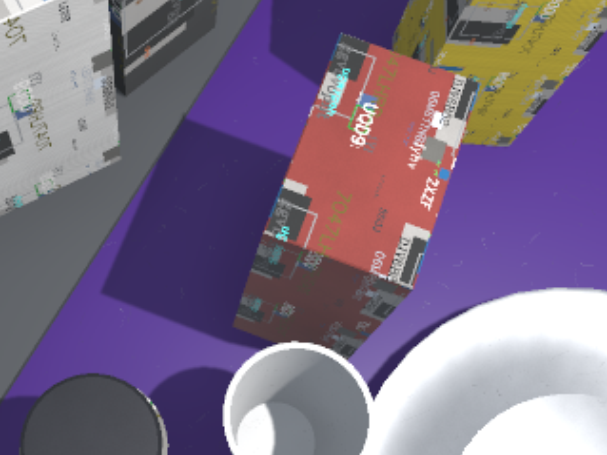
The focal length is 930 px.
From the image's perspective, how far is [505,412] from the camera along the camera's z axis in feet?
1.712

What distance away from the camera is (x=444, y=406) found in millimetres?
510

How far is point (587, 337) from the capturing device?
1.754ft

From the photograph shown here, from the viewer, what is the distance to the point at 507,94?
0.524 meters

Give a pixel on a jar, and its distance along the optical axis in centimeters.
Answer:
[94,452], 38.7 centimeters

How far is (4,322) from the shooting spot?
1.614 feet

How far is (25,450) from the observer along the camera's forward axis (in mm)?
383

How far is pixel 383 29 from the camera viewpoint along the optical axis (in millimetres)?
601

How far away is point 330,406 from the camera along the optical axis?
1.535 feet
